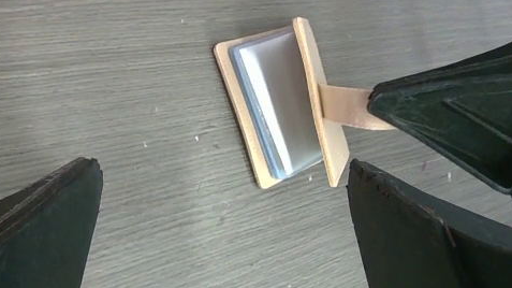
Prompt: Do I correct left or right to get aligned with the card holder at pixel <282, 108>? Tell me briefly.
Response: Right, I think.

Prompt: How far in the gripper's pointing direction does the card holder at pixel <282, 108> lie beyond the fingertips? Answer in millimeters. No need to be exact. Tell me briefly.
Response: Looks like 115 millimeters.

